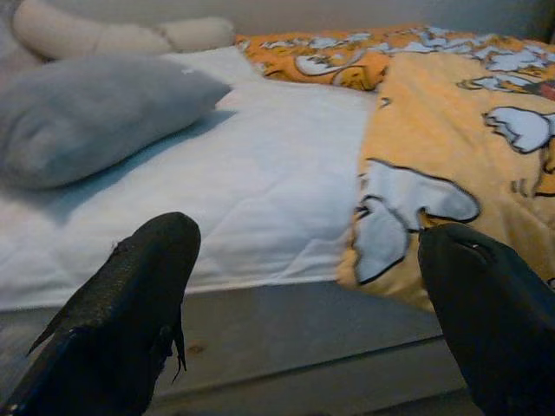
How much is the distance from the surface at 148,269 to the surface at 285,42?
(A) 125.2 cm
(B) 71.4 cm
(A)
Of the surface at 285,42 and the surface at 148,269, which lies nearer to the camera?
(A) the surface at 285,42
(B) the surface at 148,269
(B)
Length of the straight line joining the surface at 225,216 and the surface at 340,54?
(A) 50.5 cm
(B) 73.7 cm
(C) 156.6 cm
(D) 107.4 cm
(B)
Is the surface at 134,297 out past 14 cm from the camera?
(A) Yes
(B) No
(B)
